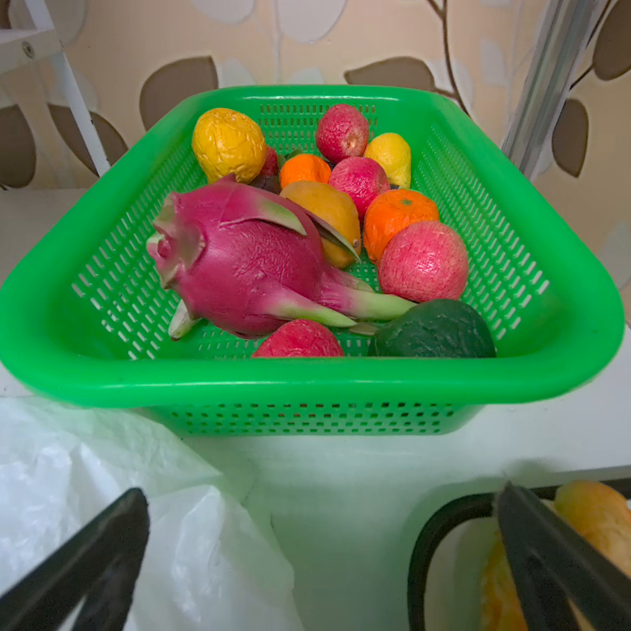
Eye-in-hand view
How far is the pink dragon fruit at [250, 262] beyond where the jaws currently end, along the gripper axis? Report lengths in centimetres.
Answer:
I'd say 12.0 cm.
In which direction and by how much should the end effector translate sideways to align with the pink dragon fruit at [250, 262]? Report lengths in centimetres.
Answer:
Something like 3.8 cm left.
